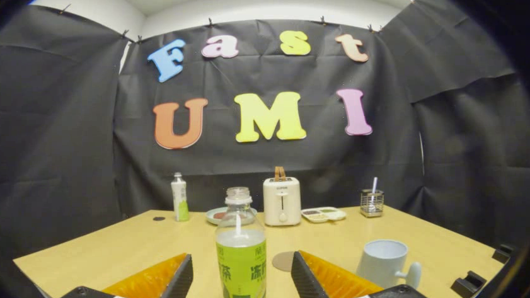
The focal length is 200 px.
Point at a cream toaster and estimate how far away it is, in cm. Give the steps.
Position in the image: (282, 200)
Edge pixels: (264, 202), (300, 200)
Apparent size = √((300 - 264)² + (202 - 200)²) = 36 px
Real size ≈ 12.1 cm
Distance from the camera = focal length × real size / apparent size = 200 × 12.1 / 36 = 67.2 cm
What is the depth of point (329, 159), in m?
0.89
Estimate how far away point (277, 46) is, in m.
0.96
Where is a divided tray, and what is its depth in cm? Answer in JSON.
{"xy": [323, 214], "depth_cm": 69.0}
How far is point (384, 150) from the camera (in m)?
0.85
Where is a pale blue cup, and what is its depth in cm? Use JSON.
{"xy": [384, 263], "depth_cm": 19.2}
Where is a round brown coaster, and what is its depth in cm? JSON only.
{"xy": [283, 261], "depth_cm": 39.4}
